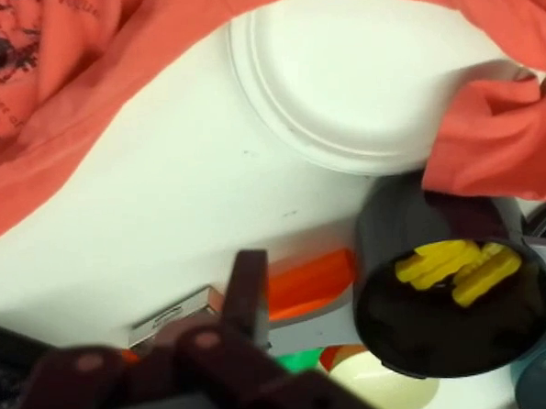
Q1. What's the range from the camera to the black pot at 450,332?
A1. About 16.1 inches.

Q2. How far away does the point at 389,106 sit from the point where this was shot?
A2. Looks like 15.4 inches.

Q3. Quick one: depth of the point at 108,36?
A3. 14.3 inches, roughly.

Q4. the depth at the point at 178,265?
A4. Around 18.8 inches.

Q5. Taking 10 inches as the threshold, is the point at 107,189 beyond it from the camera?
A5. yep

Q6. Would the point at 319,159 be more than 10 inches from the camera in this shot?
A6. yep

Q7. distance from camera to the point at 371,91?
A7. The camera is 15.2 inches from the point at 371,91.

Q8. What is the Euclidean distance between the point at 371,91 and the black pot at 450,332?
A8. It's about 6.1 inches.

